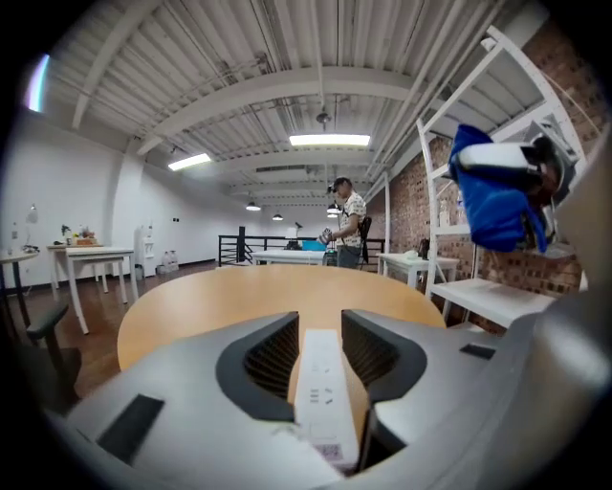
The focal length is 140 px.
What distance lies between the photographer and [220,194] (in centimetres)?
404.7

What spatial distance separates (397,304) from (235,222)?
5.259 meters

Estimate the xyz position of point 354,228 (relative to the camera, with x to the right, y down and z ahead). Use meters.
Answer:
(0.388, -0.129, 1.346)

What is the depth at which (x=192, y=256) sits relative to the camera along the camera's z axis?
10.699 feet

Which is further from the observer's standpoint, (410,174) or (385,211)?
(385,211)

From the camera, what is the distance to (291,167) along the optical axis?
10.445ft

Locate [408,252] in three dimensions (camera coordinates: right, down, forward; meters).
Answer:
(0.965, 0.107, 1.311)

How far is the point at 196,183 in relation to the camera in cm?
323.5

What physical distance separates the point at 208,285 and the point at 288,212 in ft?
13.926

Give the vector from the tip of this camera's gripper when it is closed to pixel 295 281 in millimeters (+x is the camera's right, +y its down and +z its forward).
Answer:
(-92, 127, 520)

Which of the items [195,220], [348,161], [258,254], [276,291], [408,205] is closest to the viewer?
[276,291]

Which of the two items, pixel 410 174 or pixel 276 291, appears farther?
pixel 410 174

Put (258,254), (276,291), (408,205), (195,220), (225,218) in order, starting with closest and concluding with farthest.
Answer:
1. (276,291)
2. (258,254)
3. (408,205)
4. (195,220)
5. (225,218)

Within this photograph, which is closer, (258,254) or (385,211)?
(258,254)

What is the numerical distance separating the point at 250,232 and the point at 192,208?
1.959 m

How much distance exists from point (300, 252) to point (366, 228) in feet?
2.769

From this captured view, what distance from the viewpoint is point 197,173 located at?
306.2cm

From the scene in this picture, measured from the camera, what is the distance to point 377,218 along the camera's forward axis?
3753mm

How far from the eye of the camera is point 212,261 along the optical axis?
3.850m

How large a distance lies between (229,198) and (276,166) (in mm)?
2413

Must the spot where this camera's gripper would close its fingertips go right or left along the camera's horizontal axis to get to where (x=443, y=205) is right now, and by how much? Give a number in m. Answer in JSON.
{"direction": "right", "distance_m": 0.925}

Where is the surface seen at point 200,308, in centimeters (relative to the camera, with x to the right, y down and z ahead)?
(-31.5, 18.6, 31.9)

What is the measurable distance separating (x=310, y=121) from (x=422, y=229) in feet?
8.347

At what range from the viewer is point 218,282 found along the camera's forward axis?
21.20 inches

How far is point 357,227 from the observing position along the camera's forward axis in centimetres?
135.7

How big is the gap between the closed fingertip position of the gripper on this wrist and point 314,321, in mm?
260

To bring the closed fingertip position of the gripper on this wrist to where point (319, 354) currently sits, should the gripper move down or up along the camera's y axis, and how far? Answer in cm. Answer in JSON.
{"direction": "down", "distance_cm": 11.0}
